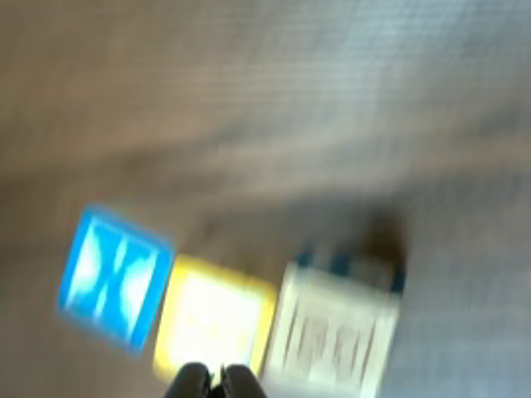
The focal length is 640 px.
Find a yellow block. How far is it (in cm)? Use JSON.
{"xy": [221, 304], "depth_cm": 16.9}
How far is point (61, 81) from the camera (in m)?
0.21
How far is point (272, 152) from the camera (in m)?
0.19
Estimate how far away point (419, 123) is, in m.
0.17
